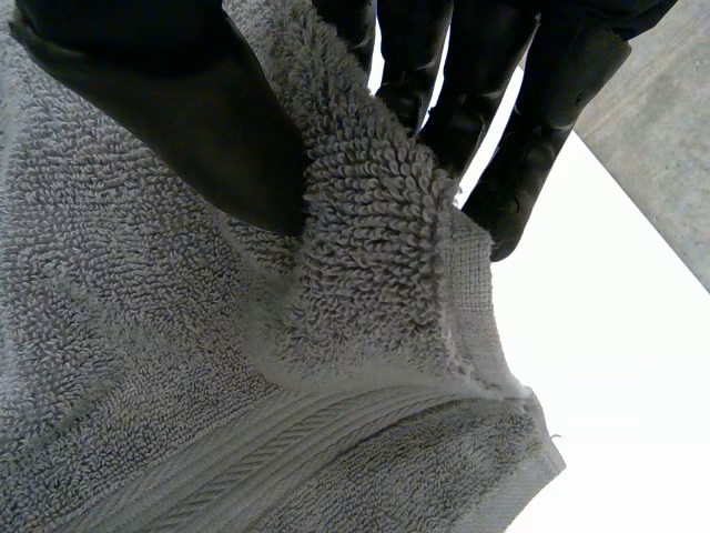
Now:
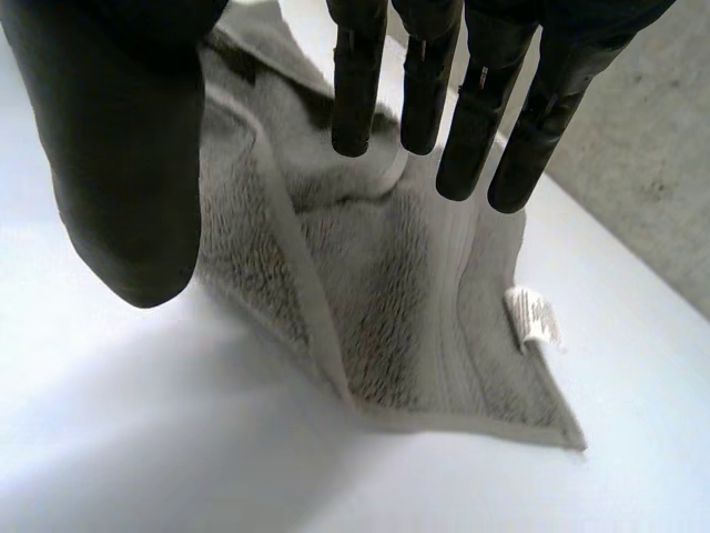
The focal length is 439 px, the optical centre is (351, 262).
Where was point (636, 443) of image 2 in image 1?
[654, 465]
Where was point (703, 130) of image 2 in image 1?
out of view
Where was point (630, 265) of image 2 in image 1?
[692, 294]
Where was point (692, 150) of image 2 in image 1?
out of view
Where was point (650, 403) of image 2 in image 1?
[679, 432]
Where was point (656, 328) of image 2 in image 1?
[705, 361]
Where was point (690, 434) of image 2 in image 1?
out of view
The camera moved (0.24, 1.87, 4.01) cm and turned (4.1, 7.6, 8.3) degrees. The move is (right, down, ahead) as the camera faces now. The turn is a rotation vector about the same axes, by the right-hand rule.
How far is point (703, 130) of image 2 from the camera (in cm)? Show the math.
In image 1: out of view, so can't triangulate
Depth by eye ≈ 49.1 cm
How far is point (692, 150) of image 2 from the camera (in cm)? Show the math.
In image 1: out of view, so can't triangulate
Depth by eye ≈ 50.1 cm
